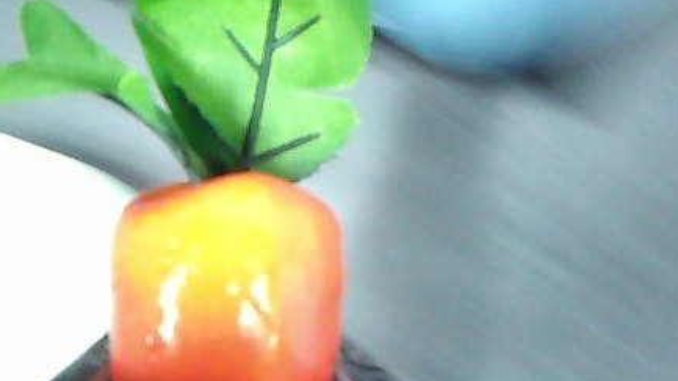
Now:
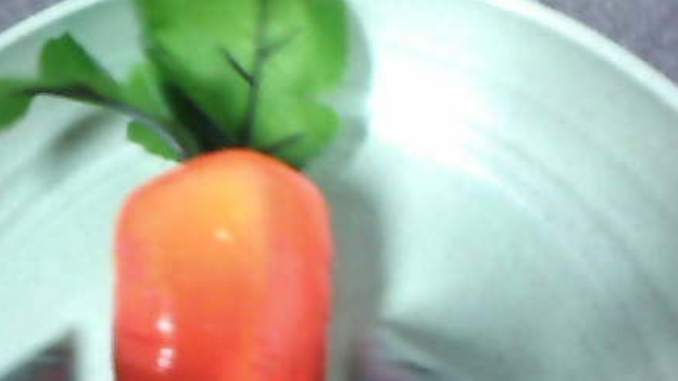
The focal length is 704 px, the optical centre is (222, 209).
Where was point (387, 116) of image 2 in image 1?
[54, 237]
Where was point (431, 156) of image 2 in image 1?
[78, 259]
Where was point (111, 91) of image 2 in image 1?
moved
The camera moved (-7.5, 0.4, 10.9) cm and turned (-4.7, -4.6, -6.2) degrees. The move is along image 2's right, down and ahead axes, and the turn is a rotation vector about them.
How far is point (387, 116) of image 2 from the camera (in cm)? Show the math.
Same point in image 1: (54, 237)
Lens distortion: small
Without the rotation = (54, 237) rotated by (4.7, 4.6, 6.2) degrees = (114, 164)
Disparity in x = 114 - 387 = -273 px
Pixels from centre = 114 - 222 = -108 px
Depth = (focal length × move right - pixels from centre × move ahead) / disparity = (704 × (-7.5) - (-108) × 10.9) / (-273) = (-5280 - (-1177.2)) / (-273) = -4102.8 / (-273) = 15.0 cm
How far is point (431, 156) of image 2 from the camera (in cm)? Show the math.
Same point in image 1: (78, 259)
Lens distortion: small
Without the rotation = (78, 259) rotated by (4.7, 4.6, 6.2) degrees = (135, 188)
Disparity in x = 135 - 431 = -296 px
Pixels from centre = 135 - 222 = -87 px
Depth = (focal length × move right - pixels from centre × move ahead) / disparity = (704 × (-7.5) - (-87) × 10.9) / (-296) = (-5280 - (-948.3)) / (-296) = -4331.7 / (-296) = 14.6 cm
